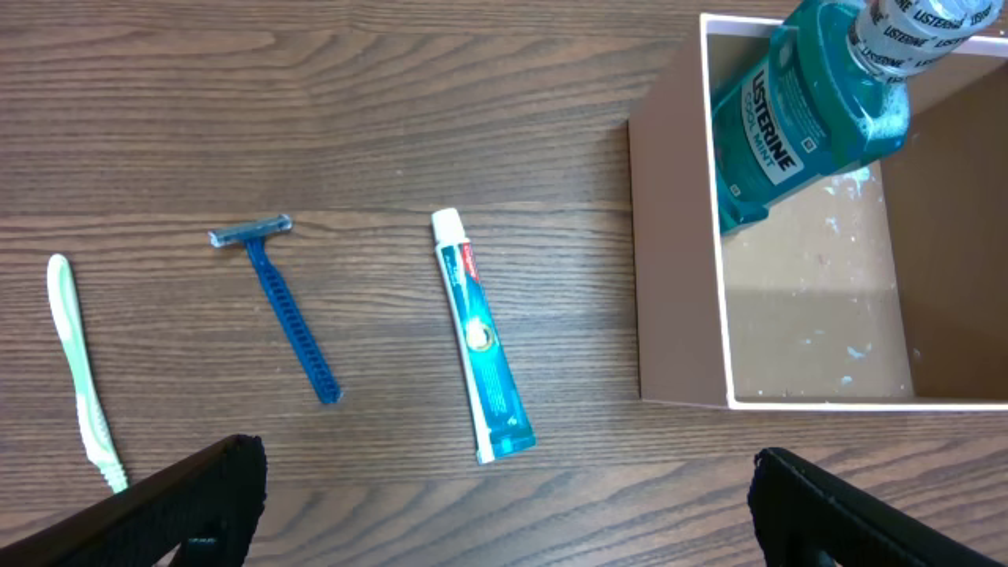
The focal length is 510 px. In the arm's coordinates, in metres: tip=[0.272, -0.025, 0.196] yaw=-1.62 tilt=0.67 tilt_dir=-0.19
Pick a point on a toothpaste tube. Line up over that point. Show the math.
Toothpaste tube: pixel (506, 435)
Where the gripper would land: (463, 416)
Error right in the picture ≈ 0.025 m
Error up in the picture ≈ -0.010 m
Picture right, in the arm's axes = (cos(yaw), sin(yaw)) = (cos(-1.62), sin(-1.62)) = (-0.049, -0.999)
Picture up, in the arm's axes = (-sin(yaw), cos(yaw)) = (0.999, -0.049)
Move = error right × picture right + error up × picture up = 0.025 × (-0.049, -0.999) + (-0.010) × (0.999, -0.049) = (-0.011, -0.024) m
Target = tip + move = (0.272, -0.025) + (-0.011, -0.024) = (0.261, -0.049) m
Length of the move = √((-0.011)² + (-0.024)²) = 0.026 m
Lined up to begin with (within 0.02 m)? 0.026 ≥ 0.02, so no
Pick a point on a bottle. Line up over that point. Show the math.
Bottle: pixel (813, 111)
Where the gripper would land: (463, 416)
Error right in the picture ≈ 0.141 m
Error up in the picture ≈ 0.131 m
Picture right, in the arm's axes = (cos(yaw), sin(yaw)) = (cos(-1.62), sin(-1.62)) = (-0.049, -0.999)
Picture up, in the arm's axes = (-sin(yaw), cos(yaw)) = (0.999, -0.049)
Move = error right × picture right + error up × picture up = 0.141 × (-0.049, -0.999) + 0.131 × (0.999, -0.049) = (0.124, -0.147) m
Target = tip + move = (0.272, -0.025) + (0.124, -0.147) = (0.396, -0.172) m
Length of the move = √(0.124² + (-0.147)²) = 0.192 m
Lined up to begin with (within 0.02 m)? 0.192 ≥ 0.02, so no
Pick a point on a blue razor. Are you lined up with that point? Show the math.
Blue razor: pixel (249, 233)
Where the gripper would land: (463, 416)
Error right in the picture ≈ -0.123 m
Error up in the picture ≈ 0.099 m
Picture right, in the arm's axes = (cos(yaw), sin(yaw)) = (cos(-1.62), sin(-1.62)) = (-0.049, -0.999)
Picture up, in the arm's axes = (-sin(yaw), cos(yaw)) = (0.999, -0.049)
Move = error right × picture right + error up × picture up = -0.123 × (-0.049, -0.999) + 0.099 × (0.999, -0.049) = (0.105, 0.118) m
Target = tip + move = (0.272, -0.025) + (0.105, 0.118) = (0.377, 0.093) m
Length of the move = √(0.105² + 0.118²) = 0.158 m
Lined up (within 0.02 m)? 0.158 ≥ 0.02, so no
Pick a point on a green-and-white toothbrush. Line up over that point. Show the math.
Green-and-white toothbrush: pixel (65, 304)
Where the gripper would land: (463, 416)
Error right in the picture ≈ -0.218 m
Error up in the picture ≈ 0.057 m
Picture right, in the arm's axes = (cos(yaw), sin(yaw)) = (cos(-1.62), sin(-1.62)) = (-0.049, -0.999)
Picture up, in the arm's axes = (-sin(yaw), cos(yaw)) = (0.999, -0.049)
Move = error right × picture right + error up × picture up = -0.218 × (-0.049, -0.999) + 0.057 × (0.999, -0.049) = (0.068, 0.215) m
Target = tip + move = (0.272, -0.025) + (0.068, 0.215) = (0.340, 0.190) m
Length of the move = √(0.068² + 0.215²) = 0.225 m
Lined up to begin with (within 0.02 m)? 0.225 ≥ 0.02, so no
